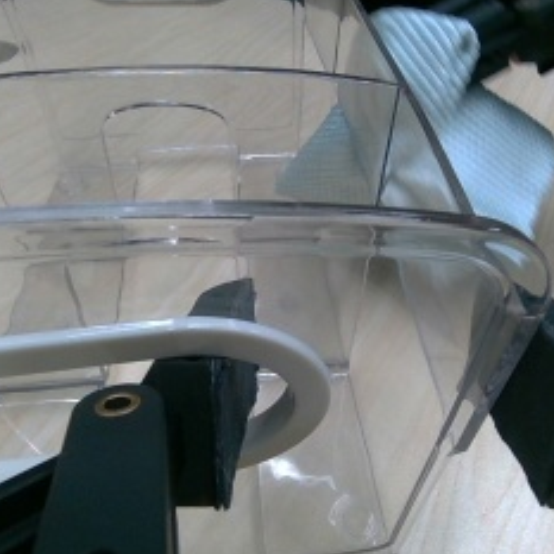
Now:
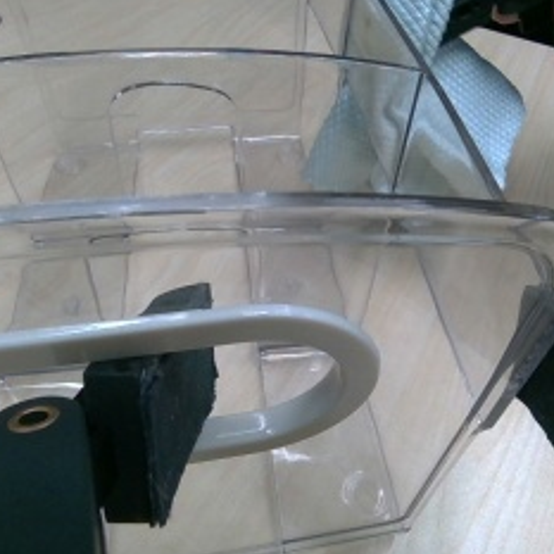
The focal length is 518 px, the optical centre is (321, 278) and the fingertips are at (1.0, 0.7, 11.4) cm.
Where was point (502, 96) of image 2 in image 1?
[531, 145]
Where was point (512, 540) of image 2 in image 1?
out of view
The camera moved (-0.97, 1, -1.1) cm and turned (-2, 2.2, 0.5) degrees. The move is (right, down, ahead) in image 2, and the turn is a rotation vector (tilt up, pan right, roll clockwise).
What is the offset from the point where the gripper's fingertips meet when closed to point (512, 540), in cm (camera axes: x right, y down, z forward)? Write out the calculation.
Match in image 1: out of view, so can't triangulate
Estimated depth ~ 17.8 cm
Right of the camera = (x - centre x) * depth / focal length = (512 - 321) * 17.8 / 518 = 6.6 cm
Down from the camera = (y - centre y) * depth / focal length = (540 - 278) * 17.8 / 518 = 9.0 cm
Offset = (right, down, depth) - fingertips = (6.6, 9.0, 17.8) - (1.0, 0.7, 11.4) = (5.6, 8.3, 6.4) cm
If I closed now, would that point be between the fingertips? no
